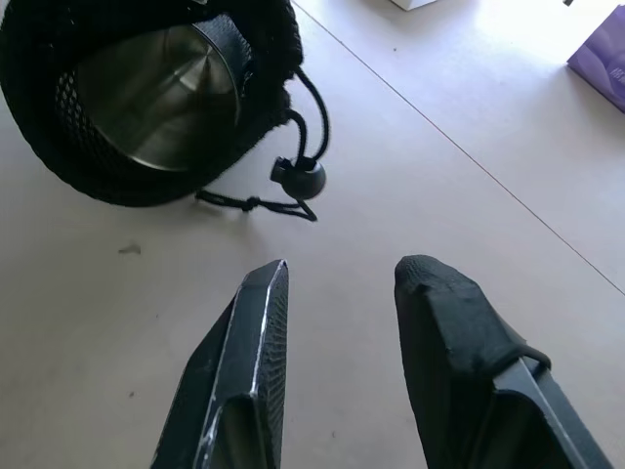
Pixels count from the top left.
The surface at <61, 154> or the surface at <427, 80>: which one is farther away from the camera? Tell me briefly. The surface at <427, 80> is the more distant one.
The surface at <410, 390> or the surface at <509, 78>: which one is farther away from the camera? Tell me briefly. The surface at <509, 78> is the more distant one.
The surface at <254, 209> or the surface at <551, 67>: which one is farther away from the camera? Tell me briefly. The surface at <551, 67> is the more distant one.
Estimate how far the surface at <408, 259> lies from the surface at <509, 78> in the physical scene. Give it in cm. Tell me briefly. Approximately 34.0 cm.
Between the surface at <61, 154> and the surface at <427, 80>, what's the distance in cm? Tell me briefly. ~26.4 cm
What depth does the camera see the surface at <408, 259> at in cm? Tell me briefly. Looks like 8.8 cm.
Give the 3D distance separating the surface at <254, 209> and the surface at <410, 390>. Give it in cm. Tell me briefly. Looks like 12.7 cm.
